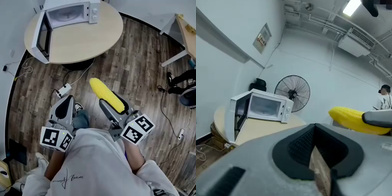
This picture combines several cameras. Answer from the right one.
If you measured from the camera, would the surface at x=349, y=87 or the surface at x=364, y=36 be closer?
The surface at x=364, y=36, I think.
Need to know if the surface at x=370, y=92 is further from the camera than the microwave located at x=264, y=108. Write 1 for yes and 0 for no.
1
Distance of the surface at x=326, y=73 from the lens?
It's about 199 centimetres away.
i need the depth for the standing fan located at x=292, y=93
It's roughly 159 centimetres from the lens.
